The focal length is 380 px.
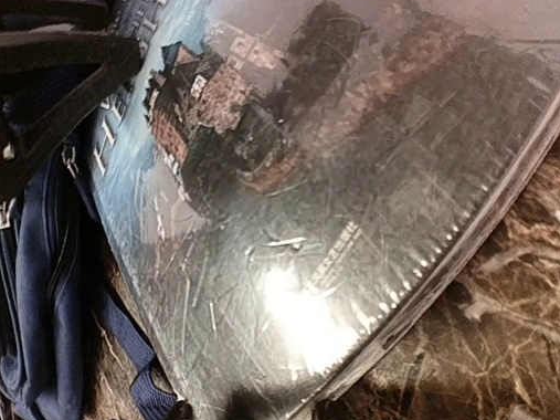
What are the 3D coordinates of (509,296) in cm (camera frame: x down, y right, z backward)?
(1.7, 4.6, -6.5)

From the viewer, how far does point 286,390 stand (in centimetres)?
7.6

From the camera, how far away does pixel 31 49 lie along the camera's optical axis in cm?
10.4

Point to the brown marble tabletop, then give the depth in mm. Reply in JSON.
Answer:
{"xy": [506, 385], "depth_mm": 63}

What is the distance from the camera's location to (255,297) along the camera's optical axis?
0.279 feet

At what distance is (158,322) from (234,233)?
1.98 inches

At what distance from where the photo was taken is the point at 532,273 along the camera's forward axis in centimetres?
6.2

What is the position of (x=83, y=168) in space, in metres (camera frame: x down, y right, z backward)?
(-0.024, -0.108, -0.189)

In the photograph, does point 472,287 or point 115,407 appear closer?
point 472,287

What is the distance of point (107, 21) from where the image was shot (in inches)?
6.92

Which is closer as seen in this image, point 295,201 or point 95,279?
point 295,201

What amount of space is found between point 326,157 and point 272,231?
0.067 feet

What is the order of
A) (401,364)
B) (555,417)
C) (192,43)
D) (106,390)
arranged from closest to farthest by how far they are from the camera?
(555,417)
(401,364)
(192,43)
(106,390)

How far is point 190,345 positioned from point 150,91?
0.091 meters

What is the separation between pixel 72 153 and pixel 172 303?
0.125m

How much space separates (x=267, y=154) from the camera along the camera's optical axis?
84mm

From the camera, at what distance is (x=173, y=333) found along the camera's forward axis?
0.361ft

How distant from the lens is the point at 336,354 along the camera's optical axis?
0.224 ft

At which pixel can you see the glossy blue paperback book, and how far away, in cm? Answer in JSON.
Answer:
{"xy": [307, 297], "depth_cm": 7.4}
